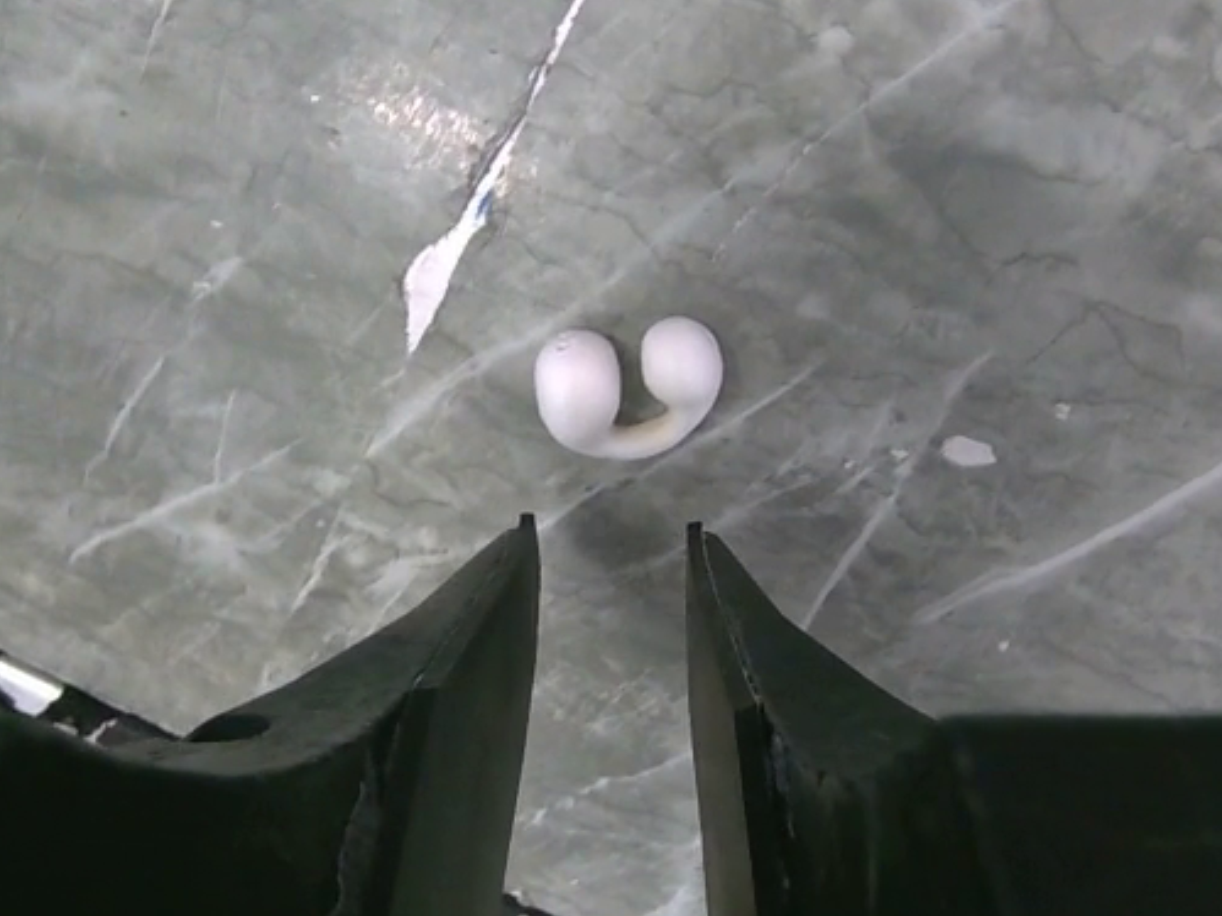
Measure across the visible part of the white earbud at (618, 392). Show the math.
Physical size ~ 2.8 cm
Endpoints: (540, 404), (722, 378)
Apparent size = sqrt((722 - 540)**2 + (404 - 378)**2) = 184 px
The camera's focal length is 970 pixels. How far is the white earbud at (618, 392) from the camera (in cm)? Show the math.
Distance from the camera = focal length * physical size / apparent size = 970 * 2.8 / 184 = 14.8 cm
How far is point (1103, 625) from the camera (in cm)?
16.2
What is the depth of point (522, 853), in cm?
19.9
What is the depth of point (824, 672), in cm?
9.0
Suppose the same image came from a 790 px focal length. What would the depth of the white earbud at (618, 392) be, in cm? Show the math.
Distance from the camera = focal length * physical size / apparent size = 790 * 2.8 / 184 = 12.0 cm
